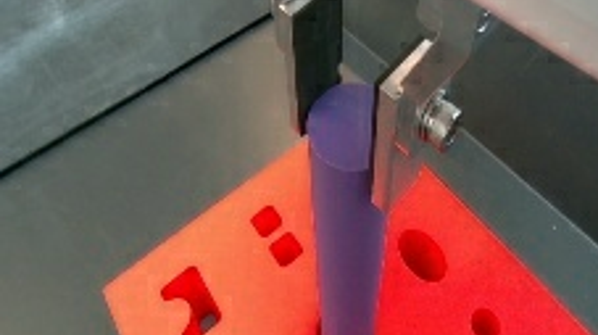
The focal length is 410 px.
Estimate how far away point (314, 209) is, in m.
0.168
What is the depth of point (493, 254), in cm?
28.0
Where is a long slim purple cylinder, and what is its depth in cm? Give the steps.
Location: (349, 228)
Opposite edges: (314, 226), (382, 221)
Size in the image = √((382 - 314)² + (226 - 221)²) = 68 px
Actual size ≈ 2.8 cm
Depth = focal length · actual size / size in the image = 410 · 2.8 / 68 = 16.9 cm
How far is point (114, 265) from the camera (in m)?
0.344
